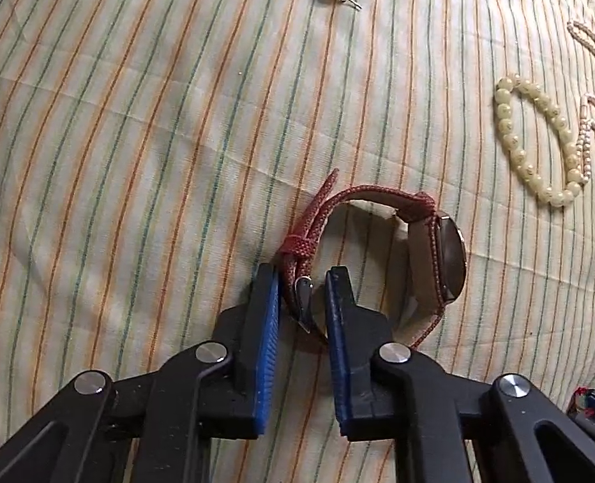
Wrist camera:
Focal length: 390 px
depth reading for pixel (x=325, y=435) (cm): 12.9
depth reading for pixel (x=58, y=449) (cm): 5.6
estimated depth of pixel (x=117, y=9) (cm): 11.6
pixel (x=426, y=288) camera range (cm): 12.4
pixel (x=37, y=118) depth from viewpoint (cm): 10.8
true distance pixel (x=426, y=288) to pixel (x=117, y=9) (cm): 14.9
pixel (x=295, y=132) z distance from camera (cm): 13.1
